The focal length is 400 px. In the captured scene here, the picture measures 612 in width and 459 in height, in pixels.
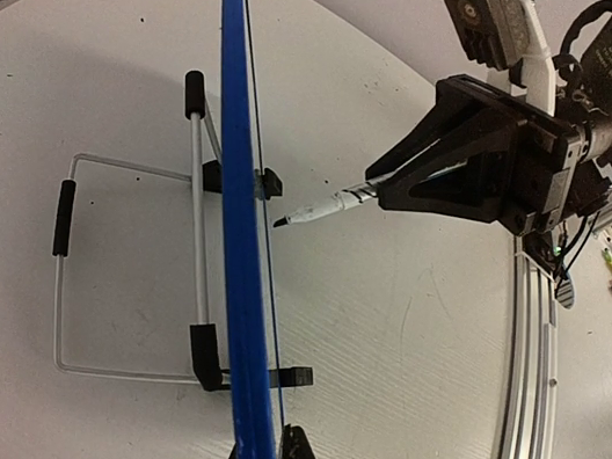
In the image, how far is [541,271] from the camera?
0.513m

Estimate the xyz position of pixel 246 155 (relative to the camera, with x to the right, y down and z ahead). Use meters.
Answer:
(-0.011, -0.013, 0.070)

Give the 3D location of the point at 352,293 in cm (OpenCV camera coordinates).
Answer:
(4.1, 5.6, 34.2)

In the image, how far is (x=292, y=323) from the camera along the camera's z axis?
301 millimetres

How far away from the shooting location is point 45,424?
18.3 cm

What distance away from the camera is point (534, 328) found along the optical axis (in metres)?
0.445

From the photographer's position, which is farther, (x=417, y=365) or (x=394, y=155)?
(x=417, y=365)

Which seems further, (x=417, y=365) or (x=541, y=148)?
(x=417, y=365)

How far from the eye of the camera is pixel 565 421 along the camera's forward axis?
16.05 inches

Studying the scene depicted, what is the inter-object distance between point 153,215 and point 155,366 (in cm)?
11.5

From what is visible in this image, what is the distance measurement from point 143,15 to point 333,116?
257 millimetres

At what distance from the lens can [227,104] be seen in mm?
74

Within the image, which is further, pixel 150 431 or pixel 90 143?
pixel 90 143

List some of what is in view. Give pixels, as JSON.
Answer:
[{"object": "wire stand", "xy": [123, 270]}]

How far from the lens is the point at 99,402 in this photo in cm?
20.7

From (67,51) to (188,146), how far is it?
169 mm

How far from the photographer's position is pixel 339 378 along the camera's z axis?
29.7 centimetres

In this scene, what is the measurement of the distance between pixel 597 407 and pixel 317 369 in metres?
0.518
